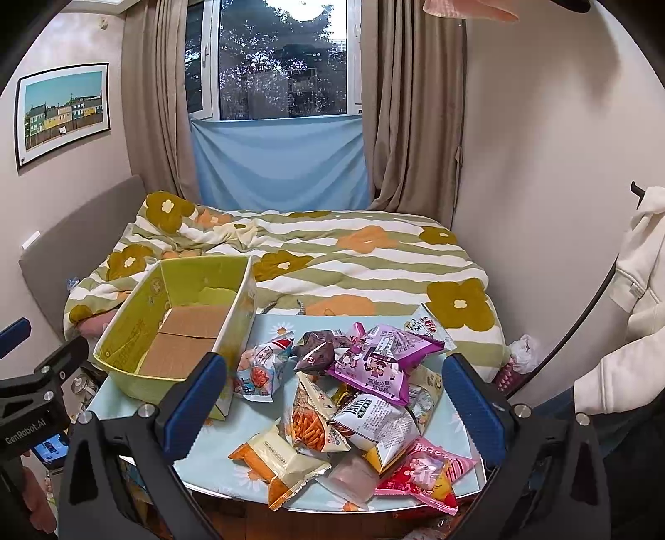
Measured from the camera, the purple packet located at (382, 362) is 29.4 centimetres away.
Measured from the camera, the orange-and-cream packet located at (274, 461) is 26.2 centimetres away.
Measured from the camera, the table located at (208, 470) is 27.3 centimetres away.
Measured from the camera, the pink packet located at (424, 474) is 23.2 centimetres away.
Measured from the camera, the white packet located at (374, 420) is 25.8 centimetres away.
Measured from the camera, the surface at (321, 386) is 41.5 centimetres away.
